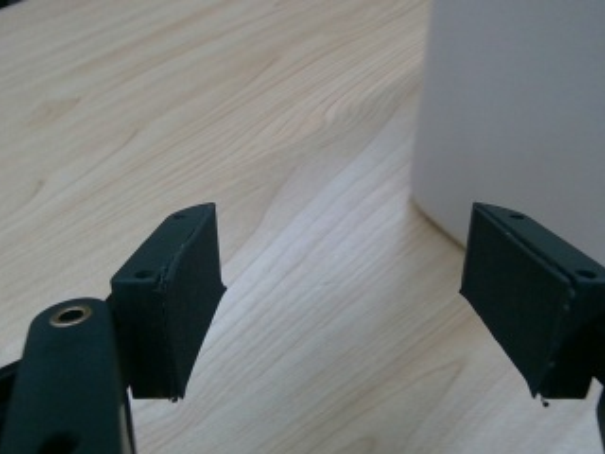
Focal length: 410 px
<question>Roughly how much farther back than point (399, 430) is point (437, 294) in m? Answer in JSON.</question>
<answer>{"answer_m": 0.029}</answer>
<question>How much distance separates the camera from point (454, 176) in m? Answer in JSON.</question>
<answer>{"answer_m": 0.179}</answer>
<question>Is point (570, 419) or is point (237, 195) the farther one from the camera? Answer in JSON.</question>
<answer>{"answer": "point (237, 195)"}</answer>
<question>In terms of depth, which comes first from the camera: point (123, 331) or point (380, 290)? Answer in JSON.</question>
<answer>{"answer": "point (123, 331)"}</answer>
<question>How long would a straight line from point (380, 290) to point (123, 331) be in m? Answer in JSON.</question>
<answer>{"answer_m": 0.137}</answer>
